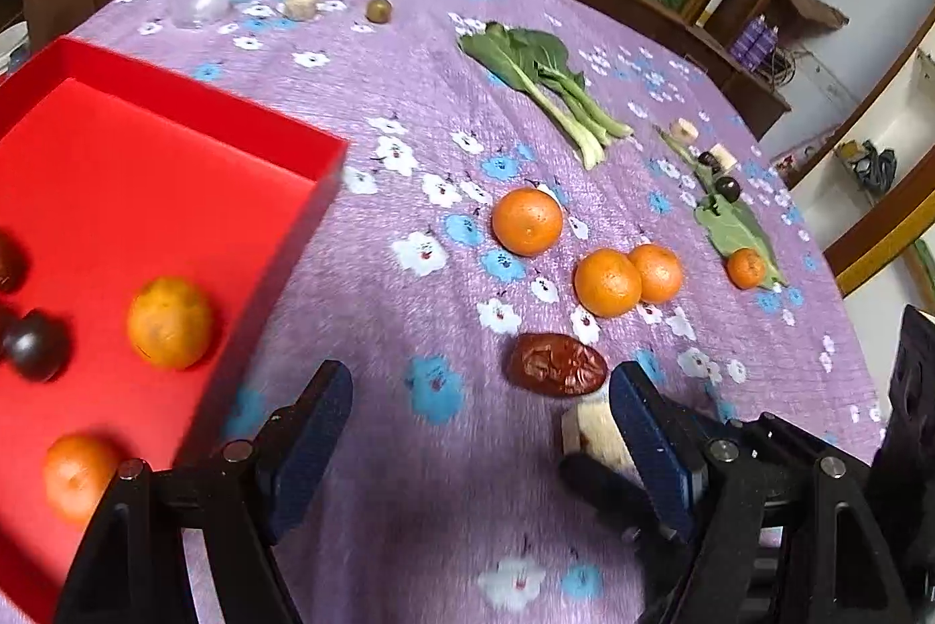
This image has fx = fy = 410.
width of the orange at x=607, y=283 (meters)?
0.033 meters.

Please tell me the depth of the brown wrinkled date at x=551, y=364 as seen from the camera. Use meters.
0.160 meters.

In terms of depth, which comes first from the camera: the dark round fruit at x=726, y=186 or the orange at x=607, y=283?
The orange.

How far off is the red tray from whoever took this picture (meters)?
0.178 meters.

